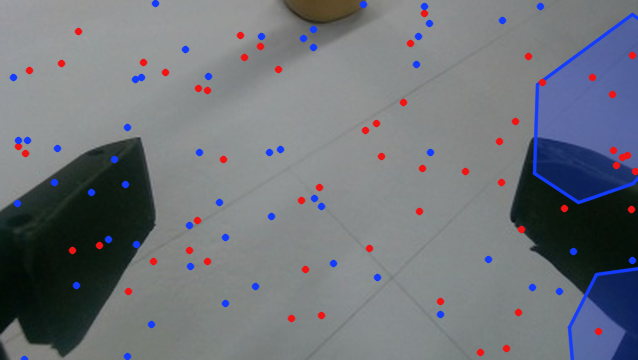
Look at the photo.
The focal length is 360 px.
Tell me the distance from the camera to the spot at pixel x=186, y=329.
17.2 centimeters
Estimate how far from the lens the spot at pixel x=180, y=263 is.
18.9 centimeters
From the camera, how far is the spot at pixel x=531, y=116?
30.5 centimeters
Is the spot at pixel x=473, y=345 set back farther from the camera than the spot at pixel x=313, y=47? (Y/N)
N
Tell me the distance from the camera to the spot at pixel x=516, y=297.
21.1 centimeters
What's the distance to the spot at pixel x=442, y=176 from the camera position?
25.4 centimeters
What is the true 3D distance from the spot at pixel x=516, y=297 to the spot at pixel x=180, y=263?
19.1 centimeters
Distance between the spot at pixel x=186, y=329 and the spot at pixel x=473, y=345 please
14.7 centimeters
